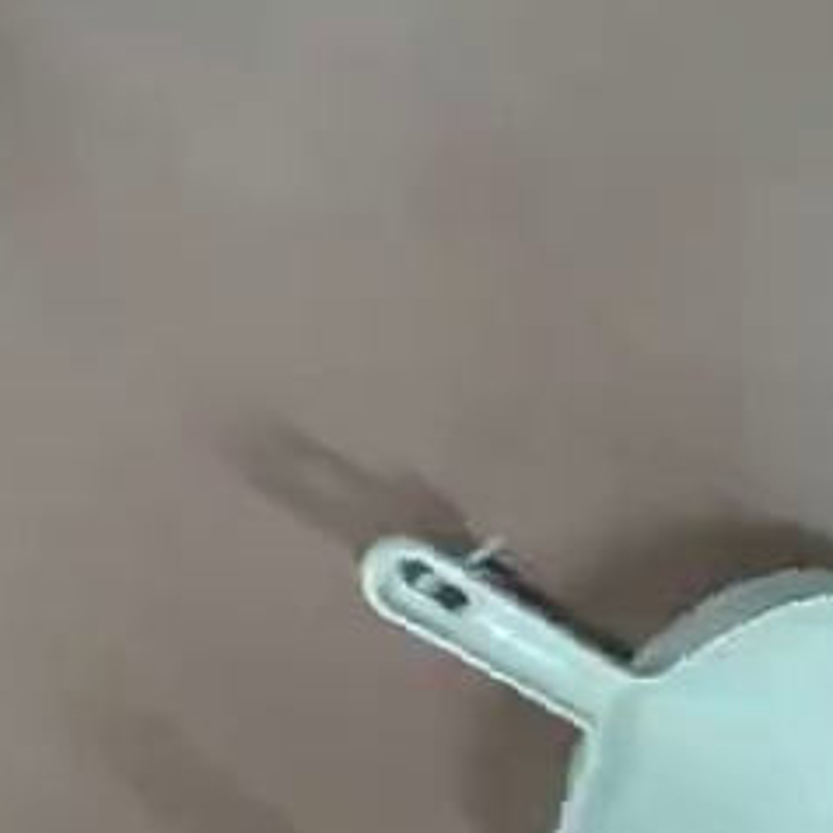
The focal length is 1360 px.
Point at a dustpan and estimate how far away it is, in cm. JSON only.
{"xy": [792, 729], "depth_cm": 59.6}
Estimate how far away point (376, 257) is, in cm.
55.3
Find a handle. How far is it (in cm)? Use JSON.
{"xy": [418, 589], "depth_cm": 54.3}
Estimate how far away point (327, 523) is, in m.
0.587
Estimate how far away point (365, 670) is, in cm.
60.7
